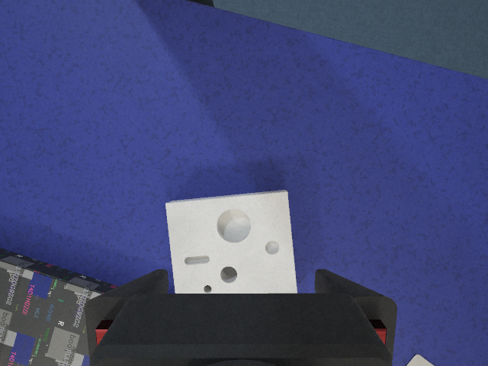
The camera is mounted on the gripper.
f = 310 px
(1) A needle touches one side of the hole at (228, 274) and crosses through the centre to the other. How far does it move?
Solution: 13 mm
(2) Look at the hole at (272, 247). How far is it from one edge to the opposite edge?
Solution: 10 mm
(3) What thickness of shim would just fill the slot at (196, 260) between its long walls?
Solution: 6 mm
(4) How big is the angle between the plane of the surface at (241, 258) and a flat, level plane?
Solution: 0°
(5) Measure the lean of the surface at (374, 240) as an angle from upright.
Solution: 90°
